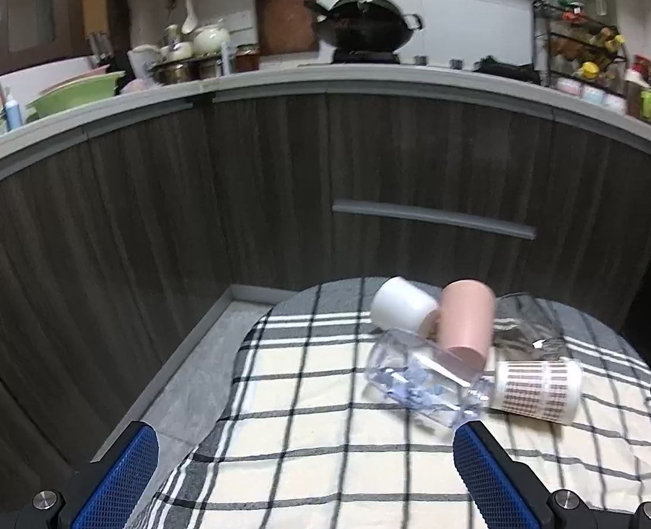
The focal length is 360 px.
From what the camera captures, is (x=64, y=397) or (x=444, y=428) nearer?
(x=444, y=428)

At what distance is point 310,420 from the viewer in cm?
33.5

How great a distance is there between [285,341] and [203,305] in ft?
2.521

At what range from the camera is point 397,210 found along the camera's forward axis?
985 millimetres

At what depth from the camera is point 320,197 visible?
103.2 cm

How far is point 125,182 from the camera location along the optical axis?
72.8 cm

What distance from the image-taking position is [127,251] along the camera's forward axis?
0.765 meters

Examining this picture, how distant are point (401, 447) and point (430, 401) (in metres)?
0.055

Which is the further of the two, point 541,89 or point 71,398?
point 541,89

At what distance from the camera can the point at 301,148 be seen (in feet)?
3.189

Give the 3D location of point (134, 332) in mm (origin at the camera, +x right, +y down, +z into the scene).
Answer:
(-484, 159, 803)

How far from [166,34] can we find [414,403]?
5.418 feet

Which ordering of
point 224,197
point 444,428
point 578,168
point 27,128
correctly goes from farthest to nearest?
point 224,197
point 578,168
point 27,128
point 444,428

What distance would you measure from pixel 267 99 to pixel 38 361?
2.803 feet

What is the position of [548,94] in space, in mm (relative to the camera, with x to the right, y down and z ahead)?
(542, -441, 683)

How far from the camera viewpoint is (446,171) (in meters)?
0.891

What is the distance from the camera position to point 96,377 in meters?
0.672

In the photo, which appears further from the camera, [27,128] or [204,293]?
[204,293]

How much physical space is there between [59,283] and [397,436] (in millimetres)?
666

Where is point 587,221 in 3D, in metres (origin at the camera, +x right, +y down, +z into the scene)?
(0.735, -0.153, 0.806)

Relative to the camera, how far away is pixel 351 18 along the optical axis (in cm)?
86.7

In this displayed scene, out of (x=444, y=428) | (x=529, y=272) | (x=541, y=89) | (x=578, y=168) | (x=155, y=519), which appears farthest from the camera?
(x=529, y=272)

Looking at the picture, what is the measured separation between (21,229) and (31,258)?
60 millimetres
